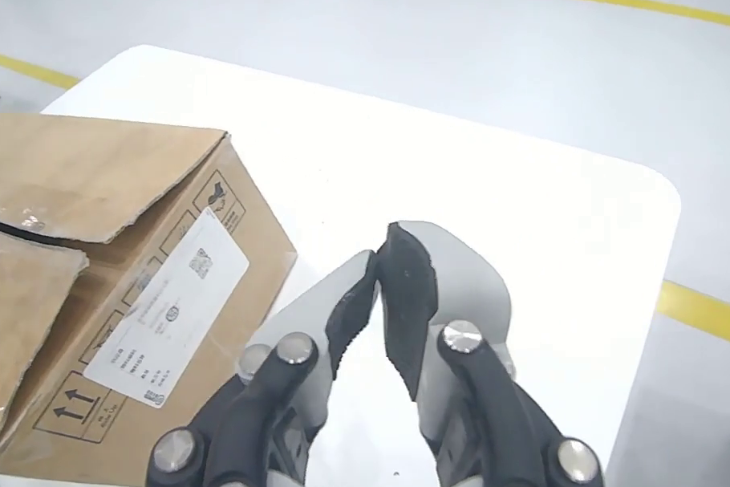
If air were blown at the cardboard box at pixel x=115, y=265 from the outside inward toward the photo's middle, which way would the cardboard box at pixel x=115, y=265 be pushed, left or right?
right

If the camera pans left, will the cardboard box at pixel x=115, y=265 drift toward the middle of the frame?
yes

